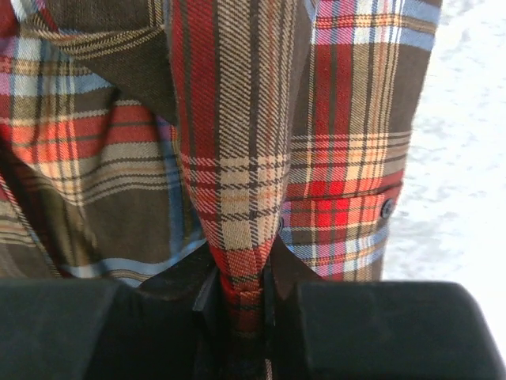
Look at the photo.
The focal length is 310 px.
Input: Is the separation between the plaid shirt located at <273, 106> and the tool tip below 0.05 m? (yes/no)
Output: no
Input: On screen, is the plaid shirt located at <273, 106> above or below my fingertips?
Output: above
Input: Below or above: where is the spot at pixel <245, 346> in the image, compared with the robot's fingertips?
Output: below
